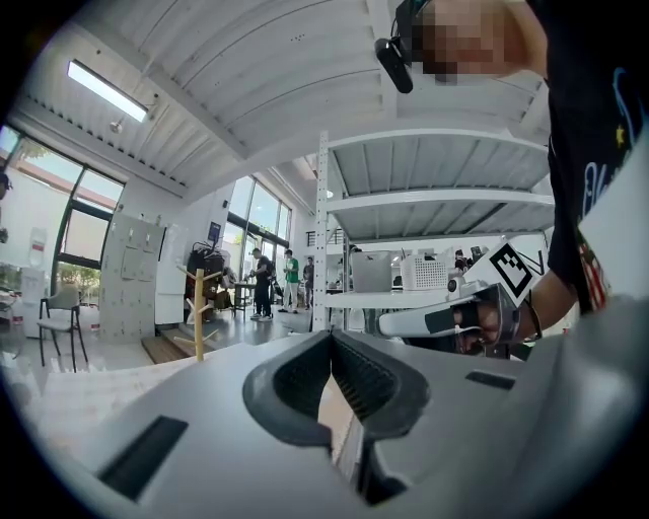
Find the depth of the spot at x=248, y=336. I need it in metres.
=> 1.97 metres
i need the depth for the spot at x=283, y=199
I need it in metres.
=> 6.38 metres
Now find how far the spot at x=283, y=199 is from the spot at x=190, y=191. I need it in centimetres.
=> 430 centimetres
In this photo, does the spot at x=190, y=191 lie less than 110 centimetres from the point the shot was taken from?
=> no
